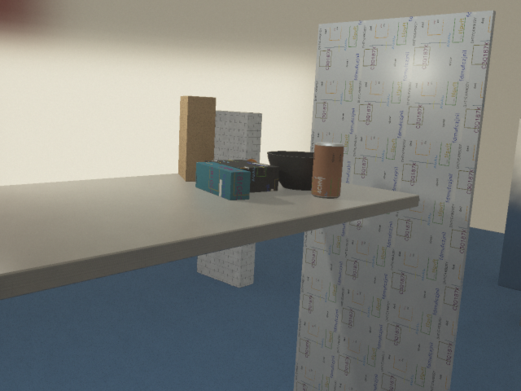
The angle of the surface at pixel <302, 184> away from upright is 37 deg.
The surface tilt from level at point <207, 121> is 90 deg.
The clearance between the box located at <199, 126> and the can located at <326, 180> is 10.6 in.
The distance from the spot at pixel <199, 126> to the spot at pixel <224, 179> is 10.0 in.
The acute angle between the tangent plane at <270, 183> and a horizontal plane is 90 deg.
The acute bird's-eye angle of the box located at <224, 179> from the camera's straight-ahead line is 31 deg.
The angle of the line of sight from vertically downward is 80 deg.
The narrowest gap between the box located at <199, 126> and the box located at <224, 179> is 3.1 in.
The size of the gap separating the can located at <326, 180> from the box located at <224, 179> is 6.5 in.
